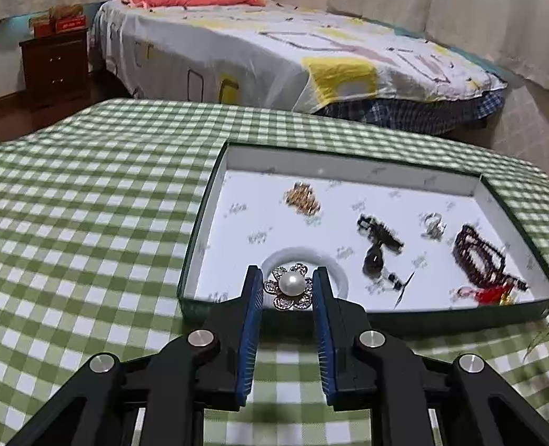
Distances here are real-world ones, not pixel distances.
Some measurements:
* **distance between the point at (301, 195) and the point at (157, 303):** 18.4 centimetres
* **depth reading for the point at (157, 303):** 22.1 centimetres
* **camera range to the point at (313, 395):** 18.2 centimetres
* **the point at (246, 1) → the point at (313, 395) length:** 235.4 centimetres
